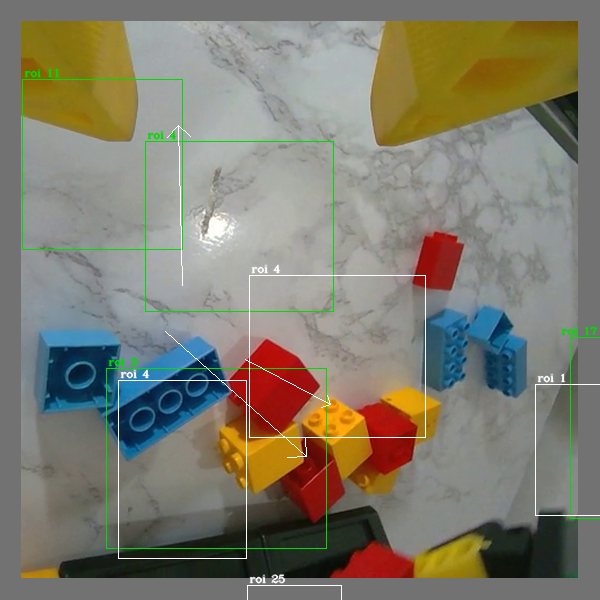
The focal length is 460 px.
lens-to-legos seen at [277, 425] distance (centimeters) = 26.6
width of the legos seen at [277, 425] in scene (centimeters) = 4.4
